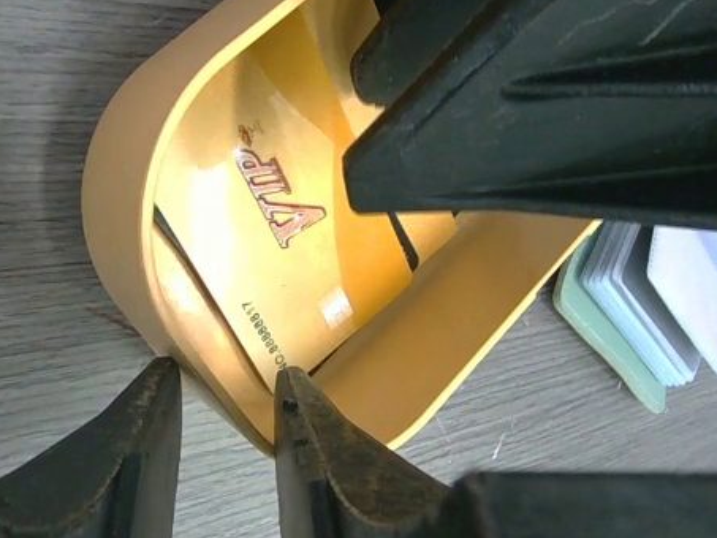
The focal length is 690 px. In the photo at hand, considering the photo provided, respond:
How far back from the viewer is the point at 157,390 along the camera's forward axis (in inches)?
4.56

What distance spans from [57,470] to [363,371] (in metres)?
0.11

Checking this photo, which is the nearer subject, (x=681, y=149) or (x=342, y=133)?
(x=681, y=149)

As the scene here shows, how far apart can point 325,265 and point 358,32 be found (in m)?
0.06

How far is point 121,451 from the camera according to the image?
87mm

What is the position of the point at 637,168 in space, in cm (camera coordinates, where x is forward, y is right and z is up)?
(12.7, 4.6, 1.7)

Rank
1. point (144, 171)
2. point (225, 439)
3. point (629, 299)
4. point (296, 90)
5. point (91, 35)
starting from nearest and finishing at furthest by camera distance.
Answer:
point (144, 171)
point (91, 35)
point (296, 90)
point (225, 439)
point (629, 299)

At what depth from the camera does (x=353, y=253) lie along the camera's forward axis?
7.31 inches

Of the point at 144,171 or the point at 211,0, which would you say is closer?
the point at 144,171

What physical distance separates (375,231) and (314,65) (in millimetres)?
48

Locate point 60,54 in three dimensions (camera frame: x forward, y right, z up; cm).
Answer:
(13.8, -6.3, 4.6)

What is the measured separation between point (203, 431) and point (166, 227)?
0.203 ft

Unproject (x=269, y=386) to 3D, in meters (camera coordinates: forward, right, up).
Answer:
(0.176, -0.023, -0.031)

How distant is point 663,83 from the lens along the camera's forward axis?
11.2cm

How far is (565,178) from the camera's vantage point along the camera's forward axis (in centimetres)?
12.9

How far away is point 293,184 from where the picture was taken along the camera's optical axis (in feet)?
0.56

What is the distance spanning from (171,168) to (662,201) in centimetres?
9.4

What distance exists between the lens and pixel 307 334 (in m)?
0.18

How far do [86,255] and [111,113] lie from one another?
0.04m

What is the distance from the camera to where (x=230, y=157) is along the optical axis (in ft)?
0.51

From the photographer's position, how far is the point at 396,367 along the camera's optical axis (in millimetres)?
177

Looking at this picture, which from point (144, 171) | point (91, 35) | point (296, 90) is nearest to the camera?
point (144, 171)

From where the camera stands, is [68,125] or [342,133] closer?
[68,125]
